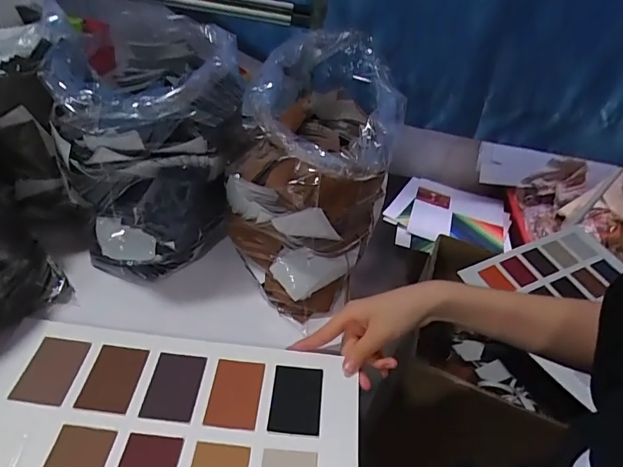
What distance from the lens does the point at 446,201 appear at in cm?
177.6

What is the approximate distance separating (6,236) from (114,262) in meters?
0.11

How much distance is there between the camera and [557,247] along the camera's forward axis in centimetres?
99.3

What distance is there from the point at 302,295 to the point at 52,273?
0.922ft

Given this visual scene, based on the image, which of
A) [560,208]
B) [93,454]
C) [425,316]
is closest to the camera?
[93,454]

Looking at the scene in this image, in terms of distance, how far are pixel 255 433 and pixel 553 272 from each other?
0.79 meters

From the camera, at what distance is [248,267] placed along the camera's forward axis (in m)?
0.54

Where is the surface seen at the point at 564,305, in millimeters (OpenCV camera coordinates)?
(240, 68, 427)

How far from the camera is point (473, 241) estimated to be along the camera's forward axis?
1.63m

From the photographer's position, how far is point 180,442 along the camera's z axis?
15.69 inches

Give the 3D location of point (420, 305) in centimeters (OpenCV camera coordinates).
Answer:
(10.8, 7.2, 44.5)

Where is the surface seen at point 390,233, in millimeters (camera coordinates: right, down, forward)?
(265, -1, 1515)

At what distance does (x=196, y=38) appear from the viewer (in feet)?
1.80

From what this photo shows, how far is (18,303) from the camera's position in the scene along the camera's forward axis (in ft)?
1.57

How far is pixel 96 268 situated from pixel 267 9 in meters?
0.72

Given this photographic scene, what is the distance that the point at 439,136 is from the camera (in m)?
1.70

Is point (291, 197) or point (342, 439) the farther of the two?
point (291, 197)

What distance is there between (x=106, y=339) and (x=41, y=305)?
90 mm

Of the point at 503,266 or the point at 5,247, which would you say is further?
the point at 503,266

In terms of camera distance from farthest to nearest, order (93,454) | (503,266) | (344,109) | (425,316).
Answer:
(503,266) → (344,109) → (425,316) → (93,454)

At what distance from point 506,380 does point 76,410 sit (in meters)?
0.84

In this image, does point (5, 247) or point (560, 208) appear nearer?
point (5, 247)

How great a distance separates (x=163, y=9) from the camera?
106.3cm
